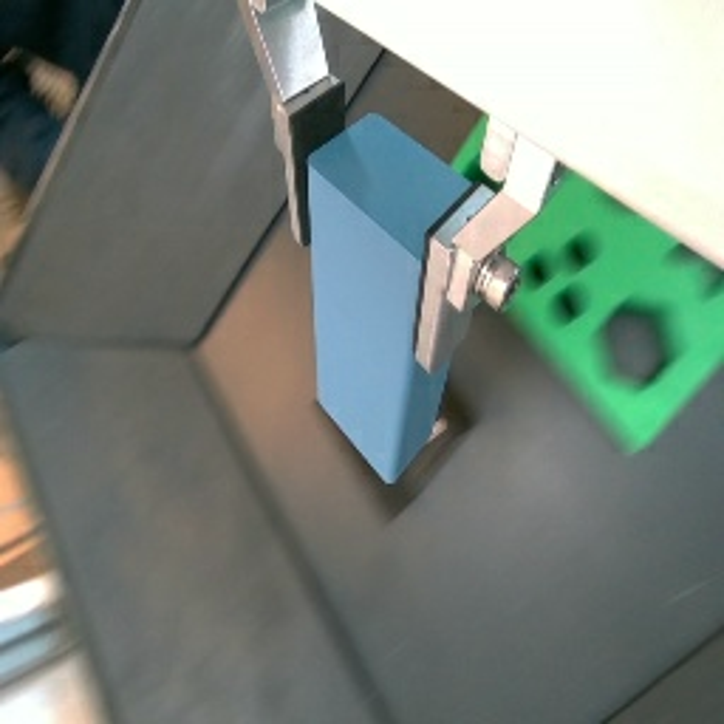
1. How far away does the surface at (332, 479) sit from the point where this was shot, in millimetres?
484
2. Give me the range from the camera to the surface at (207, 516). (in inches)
19.3
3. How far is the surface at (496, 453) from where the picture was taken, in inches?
16.3
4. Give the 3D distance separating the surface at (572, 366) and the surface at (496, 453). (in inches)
3.9
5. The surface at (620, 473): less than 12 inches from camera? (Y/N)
N
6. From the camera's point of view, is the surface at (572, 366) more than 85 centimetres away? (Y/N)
N
